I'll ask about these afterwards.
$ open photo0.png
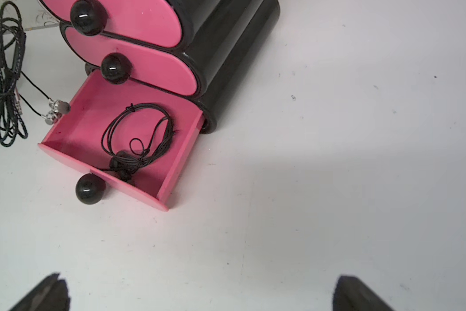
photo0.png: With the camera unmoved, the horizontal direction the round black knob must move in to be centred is right.
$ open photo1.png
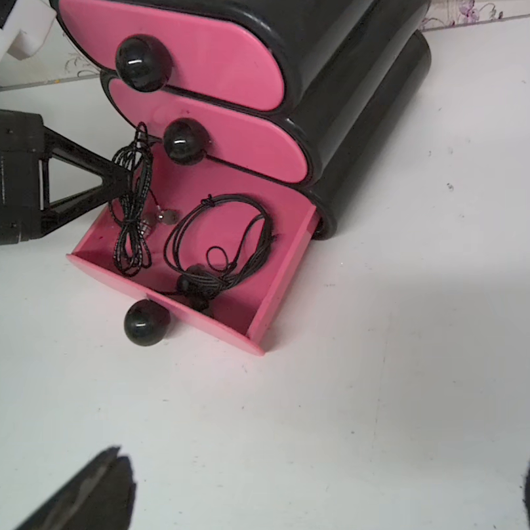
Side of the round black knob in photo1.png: left.
